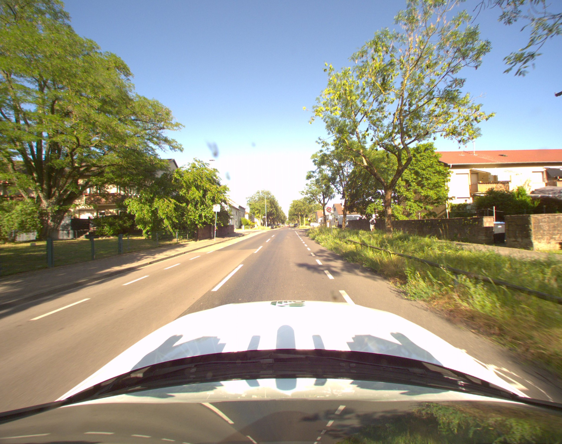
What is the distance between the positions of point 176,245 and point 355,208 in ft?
78.9

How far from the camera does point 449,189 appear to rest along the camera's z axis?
20.9 meters

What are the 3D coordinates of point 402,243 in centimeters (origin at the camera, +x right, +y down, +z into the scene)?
(514, 99, 916)

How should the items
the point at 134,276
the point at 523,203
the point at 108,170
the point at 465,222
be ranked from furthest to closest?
the point at 523,203 → the point at 108,170 → the point at 465,222 → the point at 134,276

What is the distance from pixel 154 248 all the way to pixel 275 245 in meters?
7.80

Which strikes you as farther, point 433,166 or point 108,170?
point 433,166

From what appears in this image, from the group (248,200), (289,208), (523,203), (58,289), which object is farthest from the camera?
(289,208)

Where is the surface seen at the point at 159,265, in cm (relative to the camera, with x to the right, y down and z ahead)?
(-530, 187, 892)

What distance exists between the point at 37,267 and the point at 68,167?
10.1m

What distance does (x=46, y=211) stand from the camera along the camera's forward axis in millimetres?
14347

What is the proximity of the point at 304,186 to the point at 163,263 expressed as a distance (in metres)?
22.7

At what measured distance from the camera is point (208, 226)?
74.7 ft

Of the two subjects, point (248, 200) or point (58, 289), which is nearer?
point (58, 289)

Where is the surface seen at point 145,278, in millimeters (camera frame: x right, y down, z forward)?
(-4386, 1775, 6598)

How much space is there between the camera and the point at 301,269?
22.7 ft

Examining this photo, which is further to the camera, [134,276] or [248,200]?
[248,200]

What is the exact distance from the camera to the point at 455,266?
472cm

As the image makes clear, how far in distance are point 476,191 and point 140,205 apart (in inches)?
1291

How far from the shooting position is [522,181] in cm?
2436

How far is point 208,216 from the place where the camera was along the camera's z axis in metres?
19.1

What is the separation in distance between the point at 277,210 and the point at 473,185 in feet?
174

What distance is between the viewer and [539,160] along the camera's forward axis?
24.3m

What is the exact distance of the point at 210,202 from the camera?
64.0 feet
